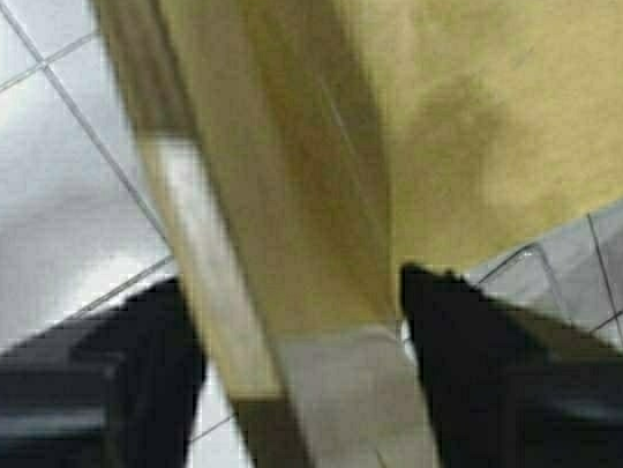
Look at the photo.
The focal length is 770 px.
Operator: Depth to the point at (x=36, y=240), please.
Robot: Estimated at 0.886 metres.
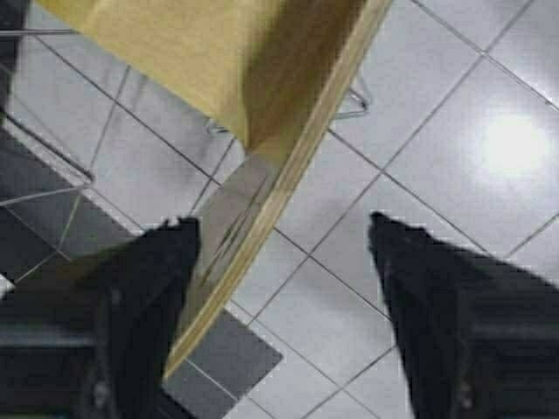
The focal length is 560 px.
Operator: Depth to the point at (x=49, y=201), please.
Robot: Estimated at 1.431 metres.
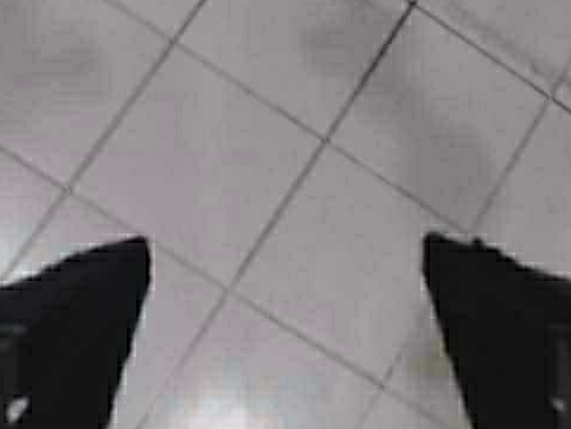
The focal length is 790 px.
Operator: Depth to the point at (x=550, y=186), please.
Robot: Estimated at 1.290 metres.
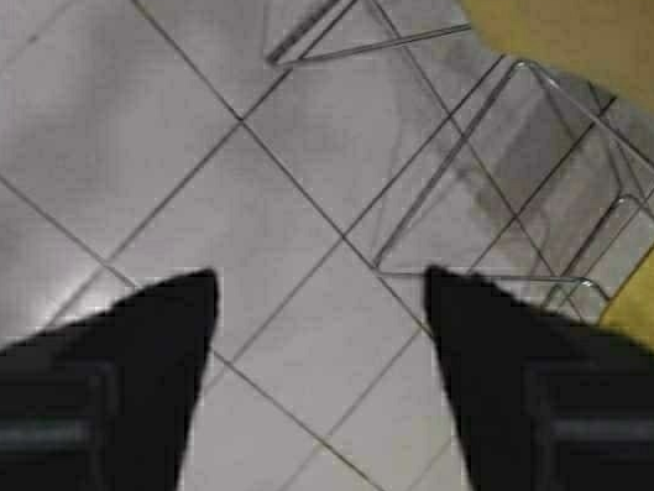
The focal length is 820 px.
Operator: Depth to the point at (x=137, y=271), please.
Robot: Estimated at 1.151 metres.
